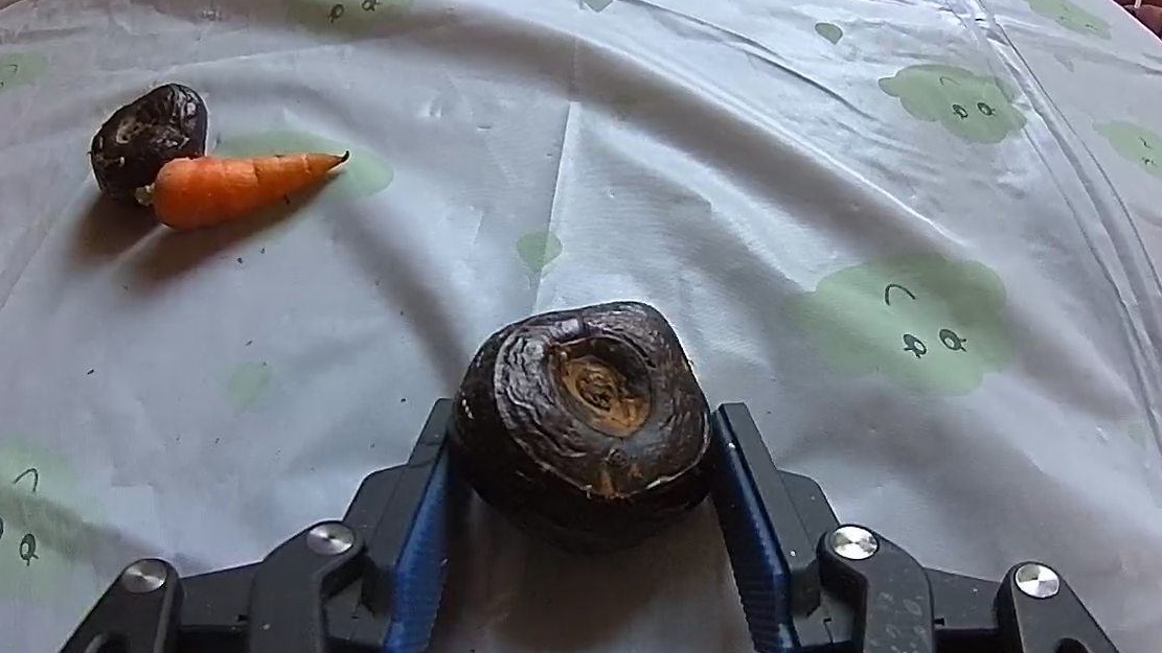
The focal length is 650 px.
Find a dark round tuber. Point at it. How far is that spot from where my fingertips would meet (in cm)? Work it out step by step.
Where the fingertips would meet: at (593, 426), depth ≈ 12.9 cm
Dark round tuber: at (578, 432), depth ≈ 9.8 cm
Ahead = object depth − fingertip depth = 9.8 − 12.9 = -3.1 cm
Right of the fingertips ≈ -0.3 cm
Down from the fingertips ≈ -0.8 cm
Total distance = √(ahead² + right² + down²) = √((-3.1)² + (-0.3)² + (-0.8)²) = 3.2 cm
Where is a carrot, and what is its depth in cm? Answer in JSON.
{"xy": [195, 191], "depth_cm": 15.2}
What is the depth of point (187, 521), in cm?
10.8
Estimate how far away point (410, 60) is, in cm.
21.4
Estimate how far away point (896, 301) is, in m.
0.150
